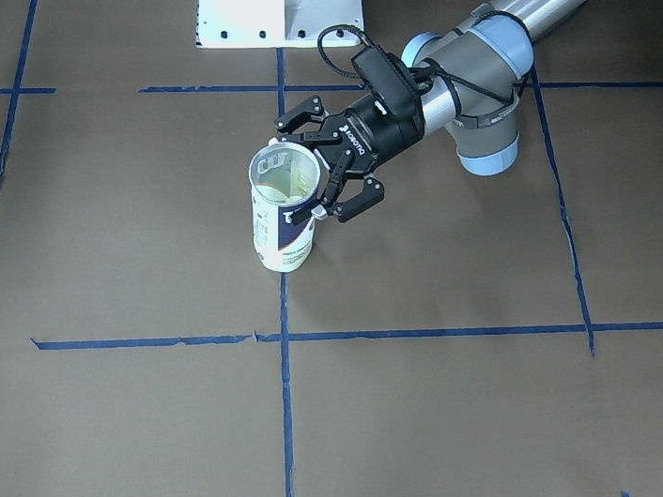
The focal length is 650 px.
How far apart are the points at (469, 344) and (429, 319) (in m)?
0.06
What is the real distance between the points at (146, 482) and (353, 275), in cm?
36.2
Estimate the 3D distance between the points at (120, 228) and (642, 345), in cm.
71.2
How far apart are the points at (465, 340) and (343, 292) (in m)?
0.17
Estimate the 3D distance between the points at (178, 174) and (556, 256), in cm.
53.9
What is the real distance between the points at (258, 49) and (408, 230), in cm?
38.2
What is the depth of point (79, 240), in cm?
87.6
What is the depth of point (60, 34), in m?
1.02
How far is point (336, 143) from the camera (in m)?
0.71
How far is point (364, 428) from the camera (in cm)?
79.2
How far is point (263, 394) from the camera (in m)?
0.81
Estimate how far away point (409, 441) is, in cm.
78.8
